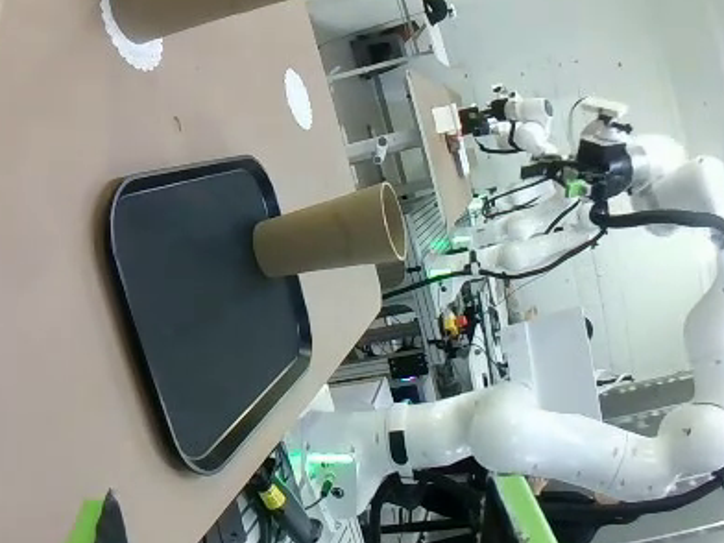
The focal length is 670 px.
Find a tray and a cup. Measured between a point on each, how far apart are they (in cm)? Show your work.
Tray: pixel (220, 329), depth ≈ 64.4 cm
Cup: pixel (355, 228), depth ≈ 68.8 cm
Offset in the image plane ≈ 16.7 cm
Depth offset = 68.8 - 64.4 = 4.4 cm
Distance = √(offset in the image plane² + depth offset²) = √(16.7² + 4.4²) = 17.3 cm
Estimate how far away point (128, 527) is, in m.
0.456
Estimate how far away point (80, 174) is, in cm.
48.7
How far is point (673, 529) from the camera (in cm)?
356.6
